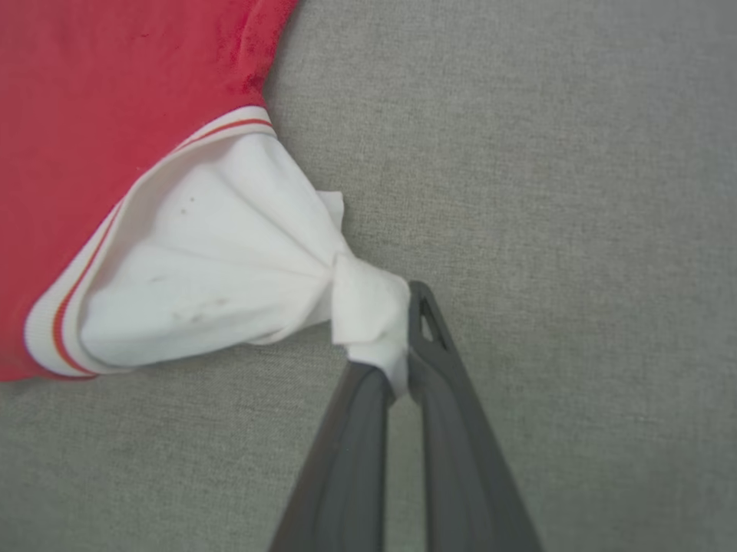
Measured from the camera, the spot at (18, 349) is 0.159 m away.
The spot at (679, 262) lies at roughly 0.156 m from the camera.
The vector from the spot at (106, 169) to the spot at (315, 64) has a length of 0.115 m.
